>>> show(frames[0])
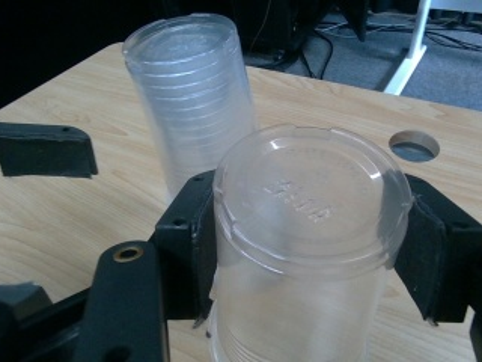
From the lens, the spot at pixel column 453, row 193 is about 11.0 inches away.
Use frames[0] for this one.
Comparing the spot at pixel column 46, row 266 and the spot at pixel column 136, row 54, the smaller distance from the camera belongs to the spot at pixel column 136, row 54.
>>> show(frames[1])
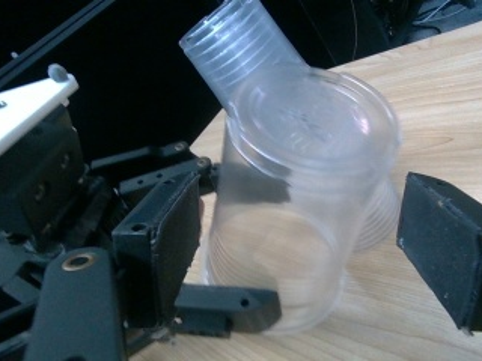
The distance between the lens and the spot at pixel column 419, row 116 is 11.7 inches.
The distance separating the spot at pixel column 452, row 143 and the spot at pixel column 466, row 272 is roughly 8.8 inches.
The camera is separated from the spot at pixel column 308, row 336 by 8.7 inches.
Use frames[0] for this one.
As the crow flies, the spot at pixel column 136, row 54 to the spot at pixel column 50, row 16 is 51.4 inches.
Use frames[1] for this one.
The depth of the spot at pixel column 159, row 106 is 42.8 inches.
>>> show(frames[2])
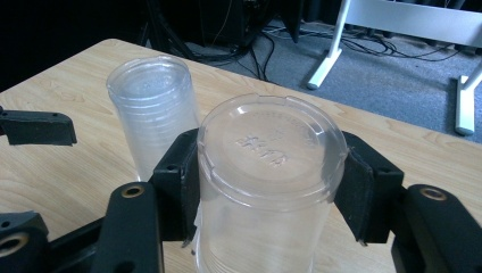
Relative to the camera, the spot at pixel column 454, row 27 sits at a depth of 48.6 inches.
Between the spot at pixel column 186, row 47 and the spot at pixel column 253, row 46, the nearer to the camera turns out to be the spot at pixel column 186, row 47.
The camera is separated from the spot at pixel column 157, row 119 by 5.7 inches.
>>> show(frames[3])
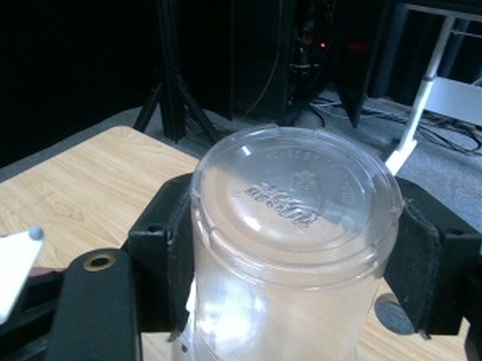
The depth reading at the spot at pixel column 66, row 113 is 53.9 inches.
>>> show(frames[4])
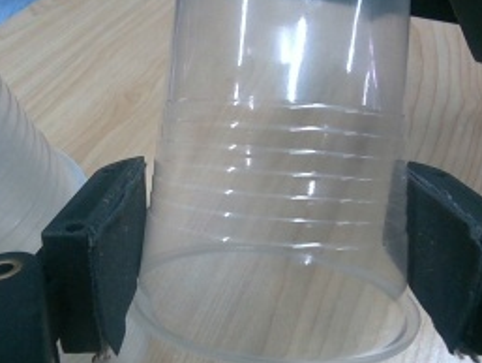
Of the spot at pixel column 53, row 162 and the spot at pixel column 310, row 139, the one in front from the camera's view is the spot at pixel column 310, row 139.
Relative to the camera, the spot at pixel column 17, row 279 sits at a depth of 2.6 inches.
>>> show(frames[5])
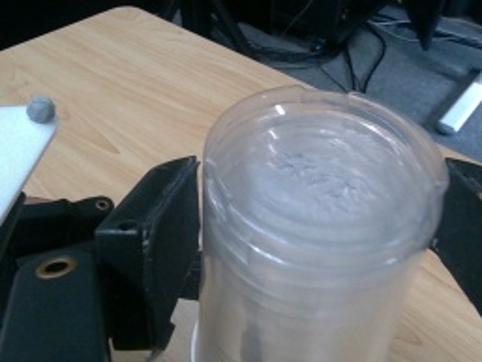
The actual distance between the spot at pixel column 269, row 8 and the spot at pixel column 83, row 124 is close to 47.2 inches.
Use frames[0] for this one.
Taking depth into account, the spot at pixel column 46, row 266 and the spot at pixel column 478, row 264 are 12.9 inches apart.
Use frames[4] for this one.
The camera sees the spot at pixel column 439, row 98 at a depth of 11.3 inches.
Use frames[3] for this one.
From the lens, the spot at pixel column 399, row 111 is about 78.4 inches away.
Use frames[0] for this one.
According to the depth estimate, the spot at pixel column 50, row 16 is 46.2 inches from the camera.
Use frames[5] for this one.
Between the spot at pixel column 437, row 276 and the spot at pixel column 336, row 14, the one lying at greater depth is the spot at pixel column 336, row 14.
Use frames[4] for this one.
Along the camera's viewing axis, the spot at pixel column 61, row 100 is 12.1 inches out.
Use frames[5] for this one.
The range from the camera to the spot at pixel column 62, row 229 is 6.1 inches.
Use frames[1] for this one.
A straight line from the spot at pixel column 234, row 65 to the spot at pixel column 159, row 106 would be 38.2 inches long.
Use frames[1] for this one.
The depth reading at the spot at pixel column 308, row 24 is 56.6 inches.
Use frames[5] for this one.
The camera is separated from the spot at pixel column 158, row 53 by 18.8 inches.
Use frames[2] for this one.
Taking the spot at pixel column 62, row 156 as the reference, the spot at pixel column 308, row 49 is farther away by 56.6 inches.
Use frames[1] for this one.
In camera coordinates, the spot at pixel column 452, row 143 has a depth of 9.9 inches.
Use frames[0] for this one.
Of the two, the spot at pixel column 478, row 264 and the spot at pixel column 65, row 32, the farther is the spot at pixel column 65, row 32.
